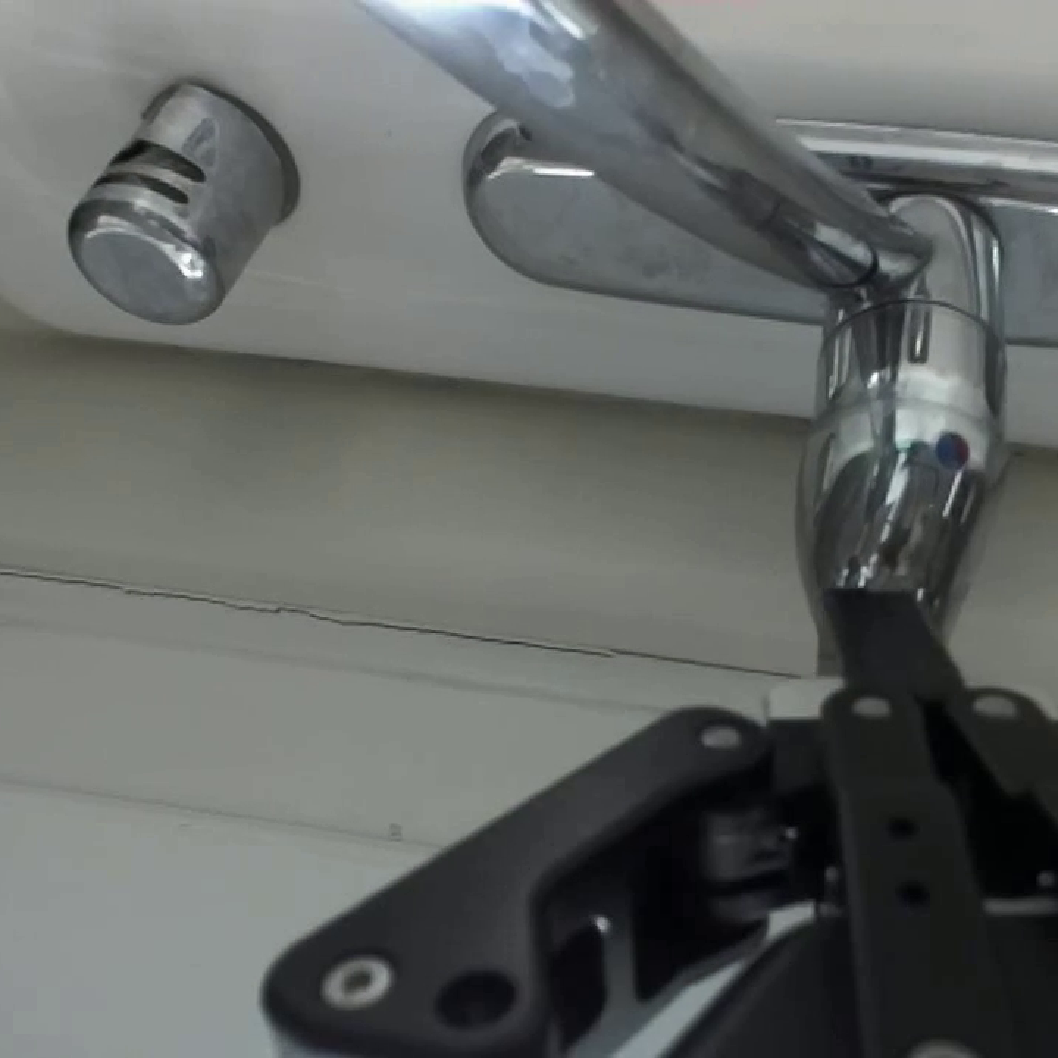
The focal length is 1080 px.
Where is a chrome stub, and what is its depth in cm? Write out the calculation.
Pixel: (174, 204)
Endpoints: (113, 305), (253, 112)
Size in pixels = sqrt((253 - 113)**2 + (305 - 112)**2) = 238 px
Real size ~ 6.8 cm
Distance = focal length * real size / size in pixels = 1080 * 6.8 / 238 = 30.9 cm
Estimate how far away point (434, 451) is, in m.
0.38
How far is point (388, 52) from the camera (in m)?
0.29
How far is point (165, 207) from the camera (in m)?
0.28
